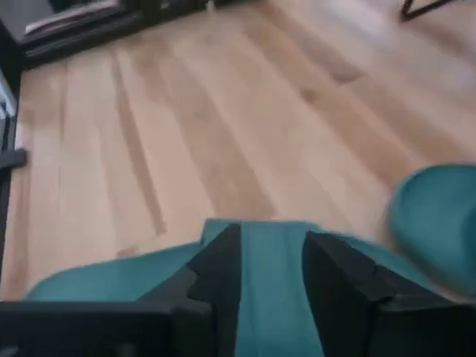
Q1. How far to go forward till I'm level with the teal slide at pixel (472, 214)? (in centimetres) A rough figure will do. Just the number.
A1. 9

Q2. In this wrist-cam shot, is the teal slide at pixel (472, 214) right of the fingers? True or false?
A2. true

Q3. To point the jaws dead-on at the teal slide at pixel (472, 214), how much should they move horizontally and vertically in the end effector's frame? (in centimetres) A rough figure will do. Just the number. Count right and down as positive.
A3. (14, 4)

